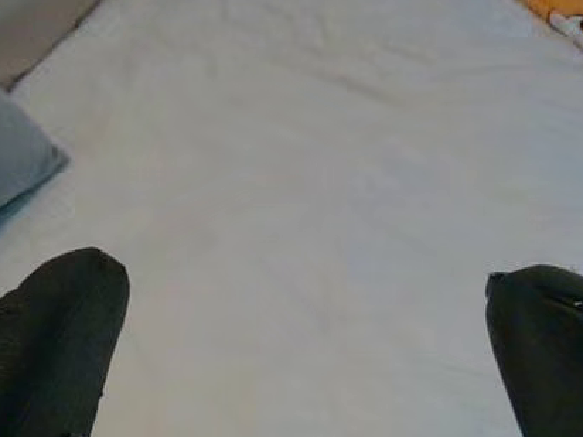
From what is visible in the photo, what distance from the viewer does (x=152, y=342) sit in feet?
1.236

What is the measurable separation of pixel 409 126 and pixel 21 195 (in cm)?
38.4

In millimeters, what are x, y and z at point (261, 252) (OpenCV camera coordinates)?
(-24, 27, 448)

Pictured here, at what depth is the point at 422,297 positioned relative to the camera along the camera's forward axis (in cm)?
40.4

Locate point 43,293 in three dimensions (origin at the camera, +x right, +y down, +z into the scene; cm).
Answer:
(-3.5, 1.1, 8.0)

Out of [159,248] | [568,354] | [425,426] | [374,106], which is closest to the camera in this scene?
[568,354]

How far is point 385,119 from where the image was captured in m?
0.616

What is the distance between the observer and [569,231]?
454mm

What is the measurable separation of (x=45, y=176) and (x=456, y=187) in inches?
14.90

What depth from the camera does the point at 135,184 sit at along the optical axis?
0.534m

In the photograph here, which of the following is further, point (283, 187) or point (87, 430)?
point (283, 187)

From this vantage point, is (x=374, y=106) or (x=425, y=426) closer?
(x=425, y=426)

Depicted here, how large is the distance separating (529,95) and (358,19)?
318mm

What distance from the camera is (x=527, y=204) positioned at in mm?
486

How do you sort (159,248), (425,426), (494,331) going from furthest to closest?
(159,248) → (425,426) → (494,331)

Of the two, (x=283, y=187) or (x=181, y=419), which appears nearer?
(x=181, y=419)

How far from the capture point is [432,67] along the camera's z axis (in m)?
0.717

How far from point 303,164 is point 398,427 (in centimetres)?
28.5

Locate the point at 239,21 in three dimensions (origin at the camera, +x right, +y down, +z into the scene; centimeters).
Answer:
(-7.9, -29.7, 88.9)

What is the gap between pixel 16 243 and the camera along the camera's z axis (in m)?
0.468

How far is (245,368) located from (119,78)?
19.87 inches

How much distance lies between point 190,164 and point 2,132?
0.168m

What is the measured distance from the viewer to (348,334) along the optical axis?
37.9 centimetres
